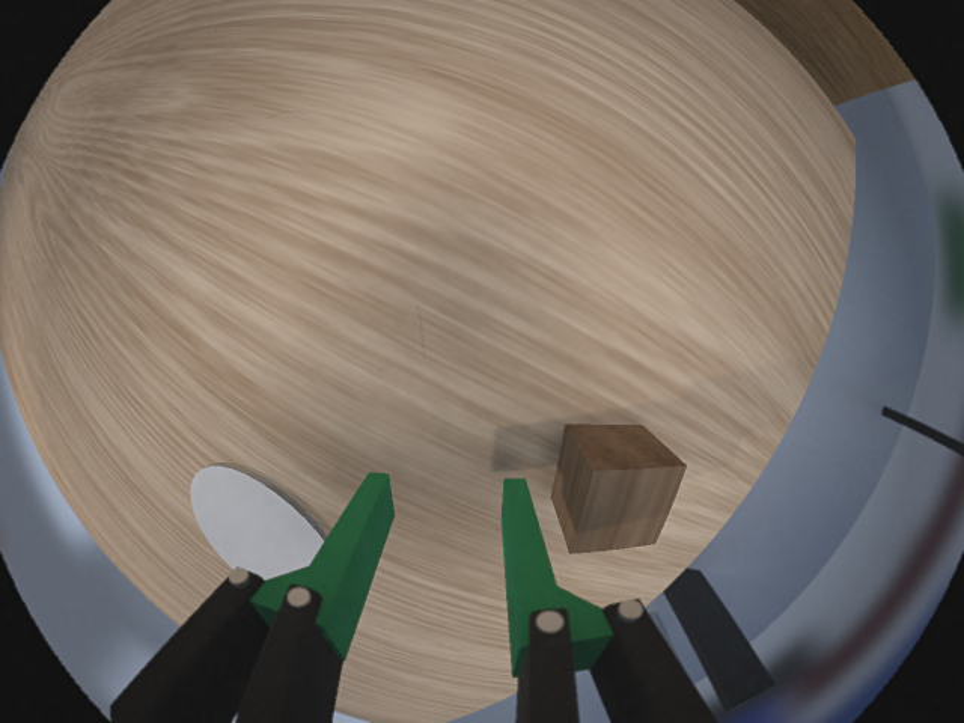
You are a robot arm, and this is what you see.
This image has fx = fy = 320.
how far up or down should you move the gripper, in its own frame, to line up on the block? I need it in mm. up: 9 mm
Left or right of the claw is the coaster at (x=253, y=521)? left
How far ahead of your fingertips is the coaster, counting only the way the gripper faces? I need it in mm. 17 mm
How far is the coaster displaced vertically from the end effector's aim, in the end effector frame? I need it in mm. down: 44 mm
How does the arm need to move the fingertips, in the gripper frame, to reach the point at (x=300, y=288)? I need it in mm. left: 54 mm, up: 66 mm and forward: 24 mm
